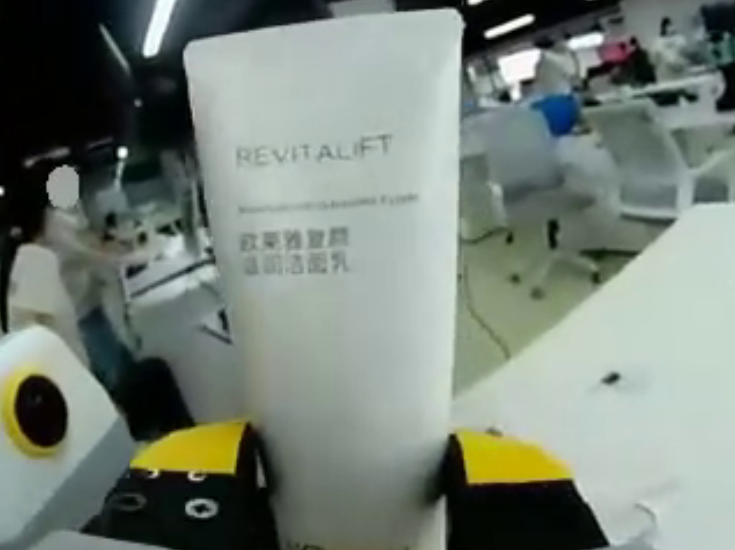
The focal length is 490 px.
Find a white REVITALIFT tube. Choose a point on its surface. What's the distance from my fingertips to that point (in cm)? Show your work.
Where the fingertips would meet: pixel (386, 406), depth ≈ 12.8 cm
White REVITALIFT tube: pixel (328, 251), depth ≈ 8.6 cm
Ahead = object depth - fingertip depth = 8.6 - 12.8 = -4.2 cm
Right of the fingertips ≈ -1.4 cm
Down from the fingertips ≈ -4.7 cm
Straight-line distance = √(ahead² + right² + down²) = √((-4.2)² + (-1.4)² + (-4.7)²) = 6.5 cm
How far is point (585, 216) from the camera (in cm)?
240.9
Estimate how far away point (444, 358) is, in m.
0.091
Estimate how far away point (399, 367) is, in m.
0.088
